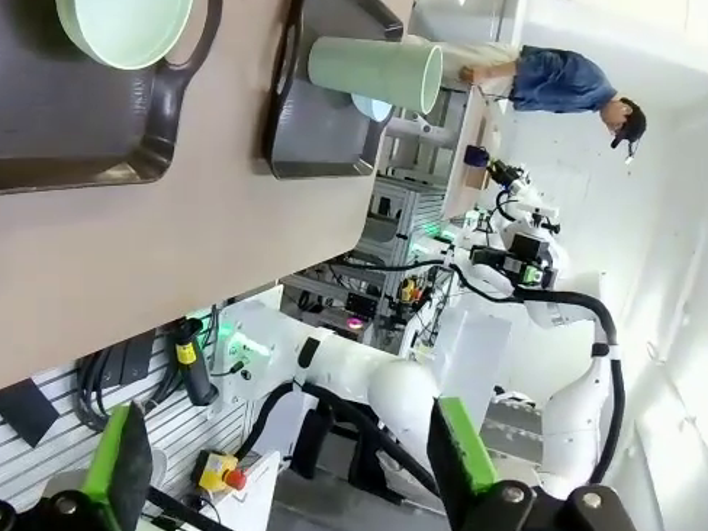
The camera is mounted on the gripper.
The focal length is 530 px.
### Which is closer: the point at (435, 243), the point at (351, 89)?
point at (351, 89)

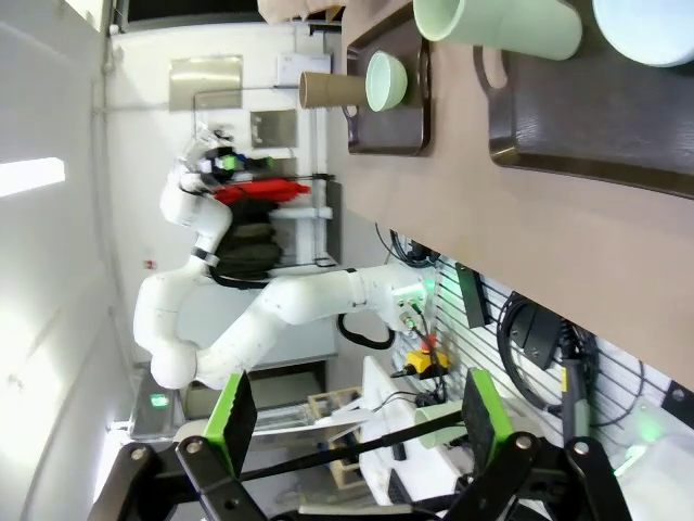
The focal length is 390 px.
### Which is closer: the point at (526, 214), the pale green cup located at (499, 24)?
pale green cup located at (499, 24)

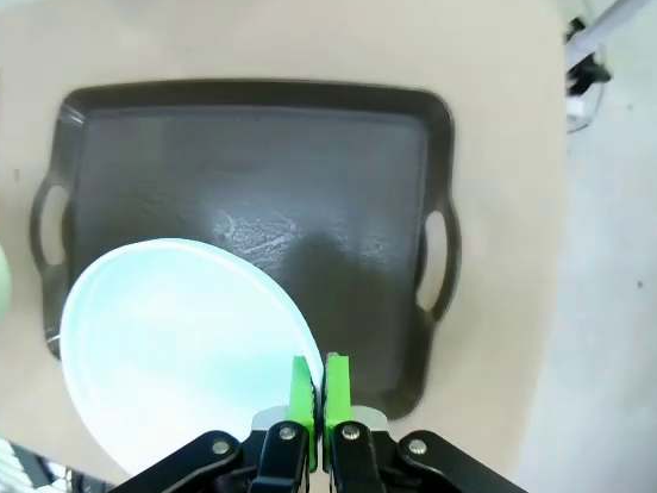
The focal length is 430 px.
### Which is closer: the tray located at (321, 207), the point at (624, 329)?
tray located at (321, 207)

